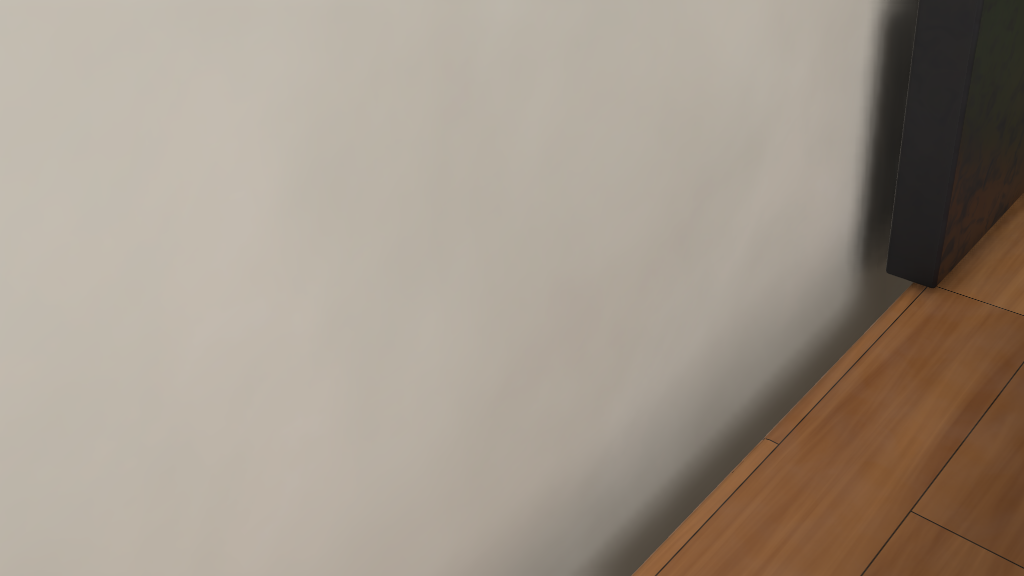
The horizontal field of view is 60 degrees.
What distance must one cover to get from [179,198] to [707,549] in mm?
549

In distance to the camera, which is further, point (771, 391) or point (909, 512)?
point (771, 391)

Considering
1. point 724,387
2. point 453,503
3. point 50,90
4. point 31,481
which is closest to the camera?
point 50,90

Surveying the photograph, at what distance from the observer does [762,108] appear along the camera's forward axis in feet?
2.620

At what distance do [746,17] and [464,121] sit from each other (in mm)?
311

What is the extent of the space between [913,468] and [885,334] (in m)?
0.192

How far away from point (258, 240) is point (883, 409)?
0.659m

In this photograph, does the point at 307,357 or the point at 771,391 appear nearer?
the point at 307,357

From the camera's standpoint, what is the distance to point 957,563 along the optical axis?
0.728 meters

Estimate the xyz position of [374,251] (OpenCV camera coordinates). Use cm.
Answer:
(-8.3, -2.2, 53.5)

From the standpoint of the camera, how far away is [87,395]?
43.6 centimetres

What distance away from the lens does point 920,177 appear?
3.108 ft

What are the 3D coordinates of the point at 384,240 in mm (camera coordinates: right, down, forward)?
(-77, -29, 537)

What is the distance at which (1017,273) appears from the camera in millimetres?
1011

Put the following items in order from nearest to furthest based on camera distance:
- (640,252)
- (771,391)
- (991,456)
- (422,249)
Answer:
(422,249)
(640,252)
(991,456)
(771,391)

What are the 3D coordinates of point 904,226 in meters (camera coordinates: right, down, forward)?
(0.440, -0.069, 0.992)

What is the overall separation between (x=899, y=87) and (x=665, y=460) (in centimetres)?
49.7

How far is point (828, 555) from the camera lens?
0.752 metres

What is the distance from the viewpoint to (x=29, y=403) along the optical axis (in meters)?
0.417

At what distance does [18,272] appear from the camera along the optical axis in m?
0.393

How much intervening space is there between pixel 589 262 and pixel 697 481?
15.35 inches

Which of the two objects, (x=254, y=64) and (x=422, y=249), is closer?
(x=254, y=64)

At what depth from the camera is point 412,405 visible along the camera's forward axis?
0.605 m
